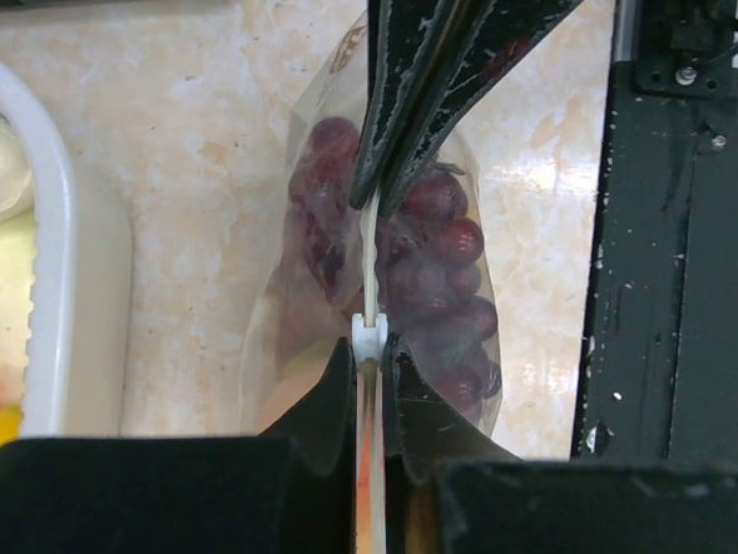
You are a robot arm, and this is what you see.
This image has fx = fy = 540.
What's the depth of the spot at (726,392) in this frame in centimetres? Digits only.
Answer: 37.5
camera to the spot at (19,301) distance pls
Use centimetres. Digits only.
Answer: 31.4
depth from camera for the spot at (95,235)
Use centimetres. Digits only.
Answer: 30.1
